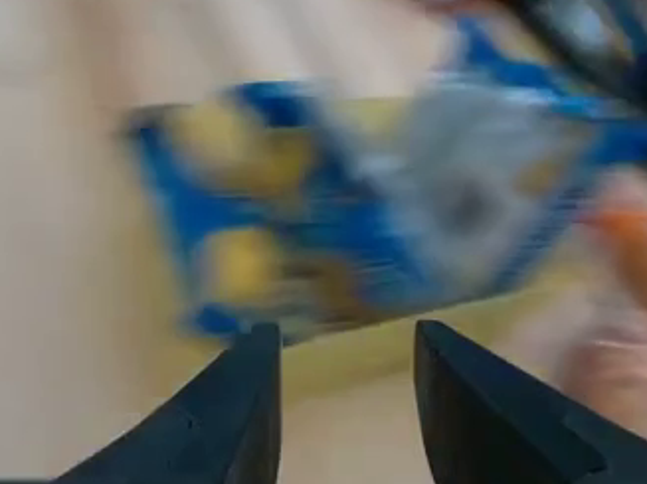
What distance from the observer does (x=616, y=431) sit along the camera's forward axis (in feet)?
0.23

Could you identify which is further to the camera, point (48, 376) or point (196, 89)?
point (196, 89)

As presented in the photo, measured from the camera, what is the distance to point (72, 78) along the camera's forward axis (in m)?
0.37

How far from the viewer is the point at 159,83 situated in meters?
0.39

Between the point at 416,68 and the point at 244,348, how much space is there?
0.45 meters

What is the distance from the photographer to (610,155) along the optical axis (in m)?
0.25

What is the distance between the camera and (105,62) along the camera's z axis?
388 mm

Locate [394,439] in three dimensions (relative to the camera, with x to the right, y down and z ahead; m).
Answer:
(0.031, 0.089, 0.290)

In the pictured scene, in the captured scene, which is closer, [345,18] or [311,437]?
[311,437]

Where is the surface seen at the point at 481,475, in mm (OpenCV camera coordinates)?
(19, 28, 79)

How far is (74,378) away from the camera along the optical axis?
0.26m

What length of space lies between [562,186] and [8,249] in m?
0.24

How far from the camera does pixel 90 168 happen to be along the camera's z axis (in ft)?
1.08

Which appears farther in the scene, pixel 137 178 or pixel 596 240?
pixel 596 240

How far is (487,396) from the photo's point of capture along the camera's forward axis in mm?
78

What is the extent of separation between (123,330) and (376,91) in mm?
268

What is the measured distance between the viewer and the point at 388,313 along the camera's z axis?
255mm

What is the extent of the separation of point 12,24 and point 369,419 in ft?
1.03

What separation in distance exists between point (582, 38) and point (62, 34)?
452mm

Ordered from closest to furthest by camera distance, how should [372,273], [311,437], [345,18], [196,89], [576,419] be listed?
[576,419]
[372,273]
[311,437]
[196,89]
[345,18]

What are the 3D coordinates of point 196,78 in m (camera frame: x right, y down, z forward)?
(-0.082, -0.105, 0.407)

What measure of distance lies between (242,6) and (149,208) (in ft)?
0.73

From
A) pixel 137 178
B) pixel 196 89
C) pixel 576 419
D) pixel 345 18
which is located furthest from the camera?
pixel 345 18
